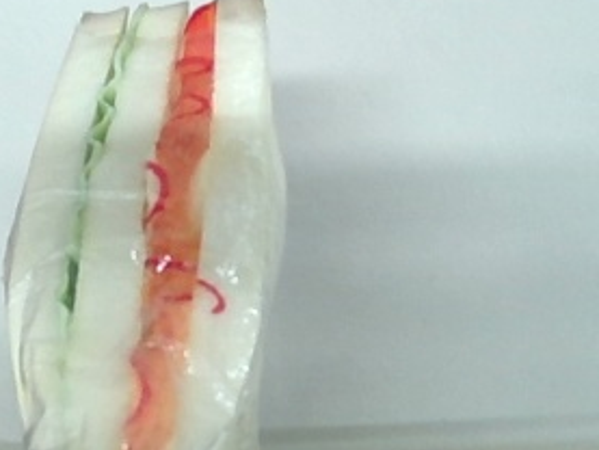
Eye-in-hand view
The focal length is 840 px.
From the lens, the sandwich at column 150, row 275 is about 13.6 centimetres away.
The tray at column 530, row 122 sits 38.3 centimetres from the camera.
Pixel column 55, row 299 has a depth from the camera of 13.3 centimetres.
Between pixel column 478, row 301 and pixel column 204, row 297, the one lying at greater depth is pixel column 478, row 301.
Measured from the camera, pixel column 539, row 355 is 41.3 centimetres away.
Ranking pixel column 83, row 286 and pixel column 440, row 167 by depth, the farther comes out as pixel column 440, row 167.
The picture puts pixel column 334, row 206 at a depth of 37.9 centimetres.
